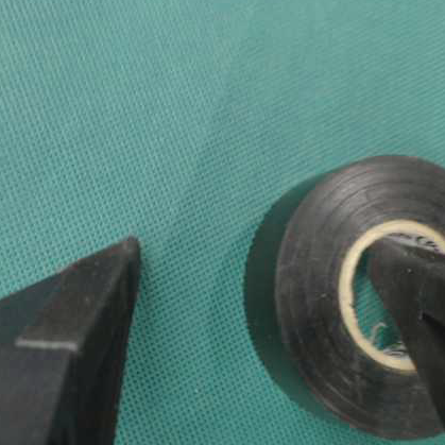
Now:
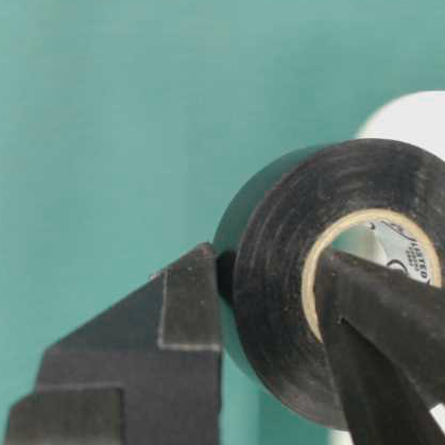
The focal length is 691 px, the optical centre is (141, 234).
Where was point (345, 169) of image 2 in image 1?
moved
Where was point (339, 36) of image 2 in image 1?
out of view
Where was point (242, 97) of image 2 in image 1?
out of view
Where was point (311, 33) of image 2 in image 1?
out of view
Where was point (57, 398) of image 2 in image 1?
on the gripper
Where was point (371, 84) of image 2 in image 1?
out of view
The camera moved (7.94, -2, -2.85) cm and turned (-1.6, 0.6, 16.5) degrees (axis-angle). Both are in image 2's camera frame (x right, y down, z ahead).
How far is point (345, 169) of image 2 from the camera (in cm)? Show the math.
In image 1: it moved, so can't triangulate
Depth ~ 15.1 cm
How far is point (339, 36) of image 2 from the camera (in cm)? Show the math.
In image 1: out of view, so can't triangulate
Depth ~ 25.5 cm
